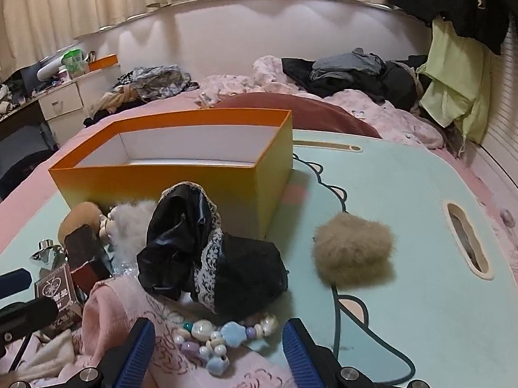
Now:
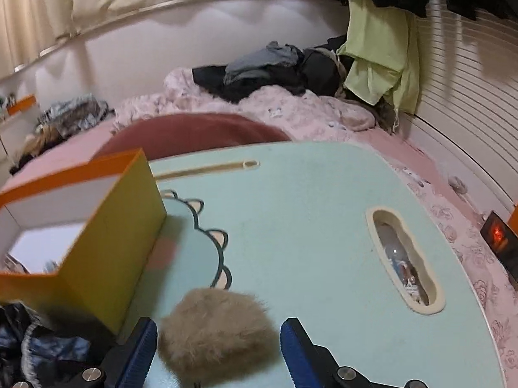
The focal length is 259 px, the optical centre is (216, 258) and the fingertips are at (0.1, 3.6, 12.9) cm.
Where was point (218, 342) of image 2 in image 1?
[367, 244]
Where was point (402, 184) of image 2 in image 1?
[467, 190]
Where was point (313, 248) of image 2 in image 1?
[408, 215]
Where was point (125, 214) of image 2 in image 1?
[280, 151]
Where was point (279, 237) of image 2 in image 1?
[384, 202]
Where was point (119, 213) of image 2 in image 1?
[276, 151]
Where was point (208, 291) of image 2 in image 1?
[351, 215]
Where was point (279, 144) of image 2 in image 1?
[375, 139]
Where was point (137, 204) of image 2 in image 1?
[282, 151]
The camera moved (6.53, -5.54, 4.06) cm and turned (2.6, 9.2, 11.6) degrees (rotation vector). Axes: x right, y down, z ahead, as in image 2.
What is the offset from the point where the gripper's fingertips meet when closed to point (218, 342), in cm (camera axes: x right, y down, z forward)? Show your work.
Match in image 1: (367, 244)
Lens distortion: too large to triangulate
Estimated depth ≈ 11.2 cm
Right of the camera = (x − centre x) × depth ÷ focal length = (218 − 216) × 11.2 ÷ 259 = 0.1 cm
Down from the camera = (y − centre y) × depth ÷ focal length = (342 − 258) × 11.2 ÷ 259 = 3.6 cm
From the fingertips = (right, down, depth) − fingertips = (0.1, 3.6, 11.2) − (0.1, 3.6, 12.9) = (0.0, 0.0, -1.7) cm
Would closing now pinch that exact spot? yes
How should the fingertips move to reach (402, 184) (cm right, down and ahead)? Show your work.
Match in image 1: (467, 190)
Lens distortion: too large to triangulate
Estimated depth ≈ 20.6 cm
Right of the camera ≈ 19.0 cm
Down from the camera ≈ -7.6 cm
From the fingertips = (right, down, depth) − fingertips = (19.0, -7.6, 20.6) − (0.1, 3.6, 12.9) = (18.9, -11.2, 7.7) cm
Would closing now pinch that exact spot? no
